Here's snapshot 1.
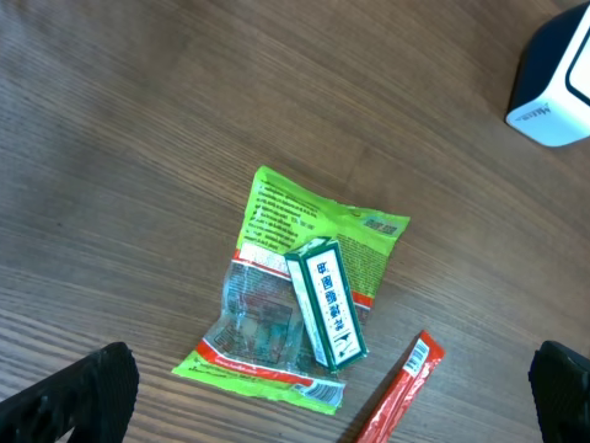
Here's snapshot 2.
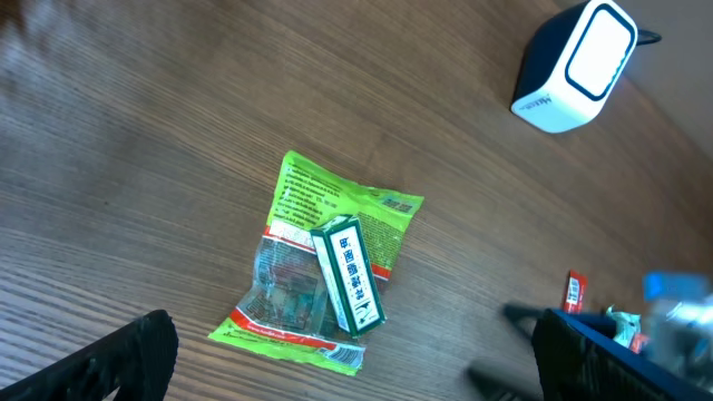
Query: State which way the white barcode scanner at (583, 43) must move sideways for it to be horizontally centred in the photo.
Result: Left
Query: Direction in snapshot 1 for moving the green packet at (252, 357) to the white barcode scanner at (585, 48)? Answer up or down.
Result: Up
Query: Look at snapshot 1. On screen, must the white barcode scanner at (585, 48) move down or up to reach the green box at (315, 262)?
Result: Down
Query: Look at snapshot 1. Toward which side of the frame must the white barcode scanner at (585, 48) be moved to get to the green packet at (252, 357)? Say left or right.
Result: Left
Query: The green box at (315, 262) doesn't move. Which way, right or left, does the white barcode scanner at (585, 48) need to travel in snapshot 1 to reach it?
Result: Left
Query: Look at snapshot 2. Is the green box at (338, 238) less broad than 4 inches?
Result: Yep
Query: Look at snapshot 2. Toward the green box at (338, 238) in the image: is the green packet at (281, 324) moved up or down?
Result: Up
